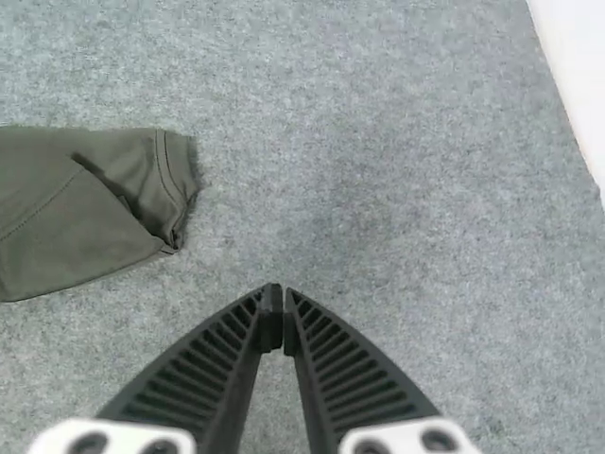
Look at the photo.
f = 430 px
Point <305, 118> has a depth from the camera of 40.0cm.
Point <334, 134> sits 40.3cm from the camera.
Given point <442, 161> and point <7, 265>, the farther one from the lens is point <442, 161>.
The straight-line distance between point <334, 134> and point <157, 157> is 16.0cm.
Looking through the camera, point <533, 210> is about 43.1cm away.
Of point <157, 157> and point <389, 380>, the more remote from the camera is point <157, 157>.
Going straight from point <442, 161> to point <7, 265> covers 37.7cm.
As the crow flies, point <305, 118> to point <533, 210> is 24.6cm.
